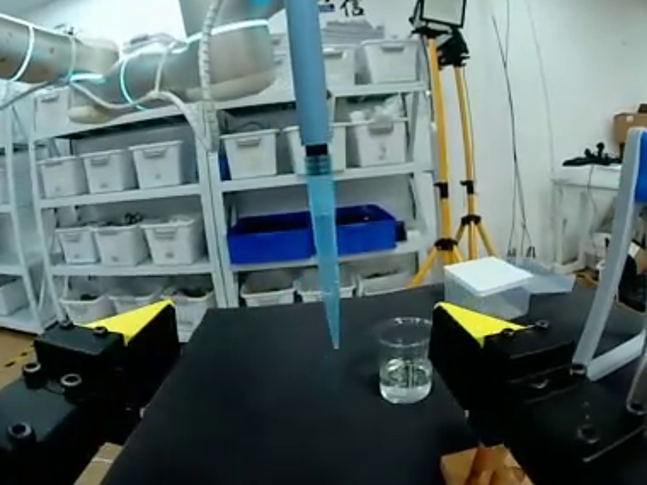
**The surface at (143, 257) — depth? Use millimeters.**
Maybe 1884 millimeters.

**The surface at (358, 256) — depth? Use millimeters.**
Maybe 1818 millimeters.

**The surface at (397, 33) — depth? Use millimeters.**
Maybe 2102 millimeters.

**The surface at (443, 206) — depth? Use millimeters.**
Maybe 1721 millimeters.

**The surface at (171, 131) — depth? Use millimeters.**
Maybe 2076 millimeters.

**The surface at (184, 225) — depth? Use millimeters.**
Maybe 1747 millimeters.

